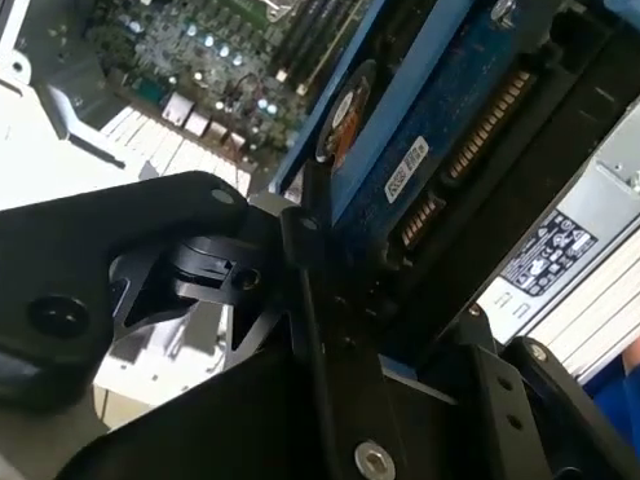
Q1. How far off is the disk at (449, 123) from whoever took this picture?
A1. 10.1 centimetres

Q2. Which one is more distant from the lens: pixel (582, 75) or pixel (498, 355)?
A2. Pixel (498, 355)

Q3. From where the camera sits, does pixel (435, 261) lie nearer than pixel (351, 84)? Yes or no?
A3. Yes

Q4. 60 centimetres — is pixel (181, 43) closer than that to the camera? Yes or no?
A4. Yes

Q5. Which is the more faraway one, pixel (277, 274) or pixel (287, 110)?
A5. Pixel (287, 110)

